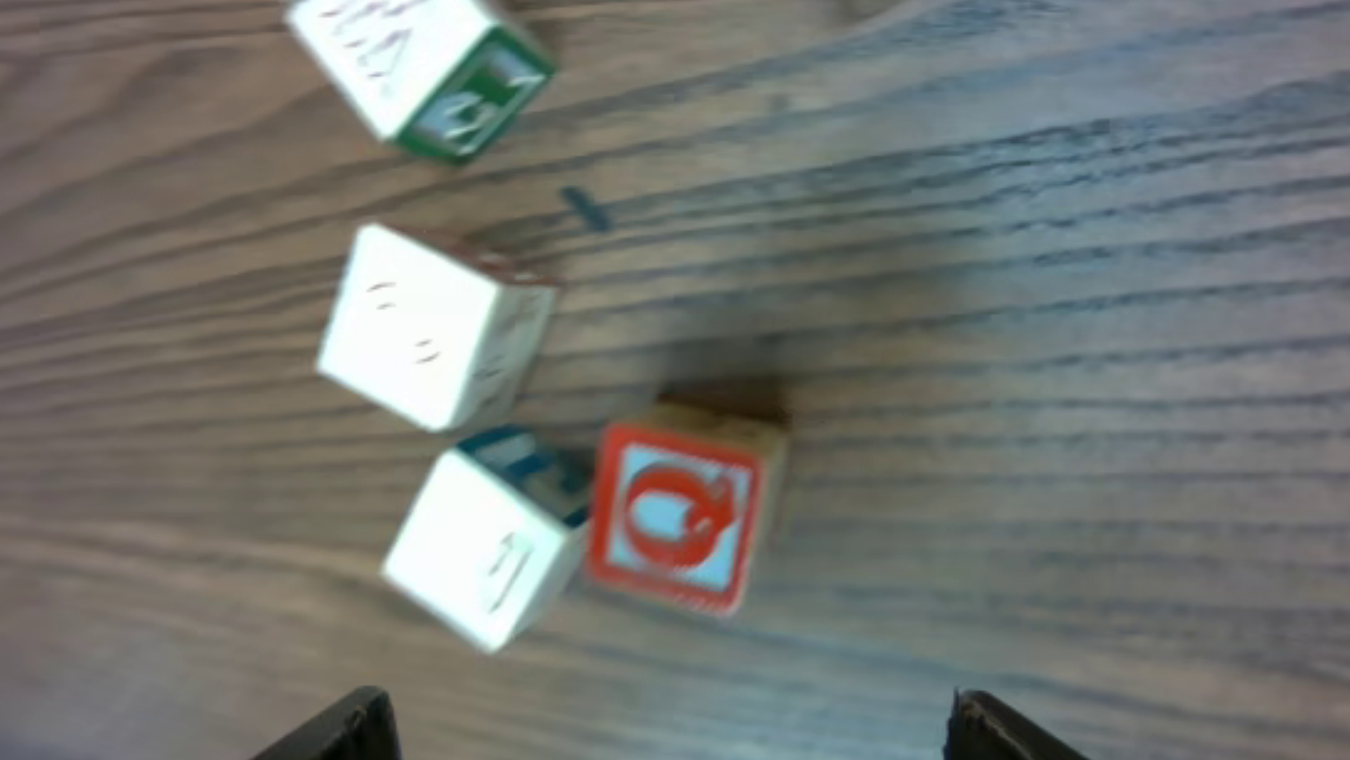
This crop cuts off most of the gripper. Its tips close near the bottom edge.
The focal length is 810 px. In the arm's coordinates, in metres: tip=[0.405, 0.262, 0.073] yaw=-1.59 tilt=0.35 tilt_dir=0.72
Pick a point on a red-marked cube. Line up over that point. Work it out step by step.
Red-marked cube: pixel (687, 459)
Spot straight below the gripper: (734, 589)
Offset right in the picture ≈ -0.008 m
Offset up in the picture ≈ 0.023 m
Picture right, in the arm's axes = (cos(yaw), sin(yaw)) = (cos(-1.59), sin(-1.59)) = (-0.019, -1.000)
Picture up, in the arm's axes = (-sin(yaw), cos(yaw)) = (1.000, -0.019)
Move = offset right * picture right + offset up * picture up = -0.008 * (-0.019, -1.000) + 0.023 * (1.000, -0.019) = (0.023, 0.008) m
New position = tip + move = (0.405, 0.262) + (0.023, 0.008) = (0.428, 0.270) m
Distance to move = sqrt(0.023^2 + 0.008^2) = 0.024 m
Lined up before moving (within 0.02 m)? 0.024 >= 0.02, so no
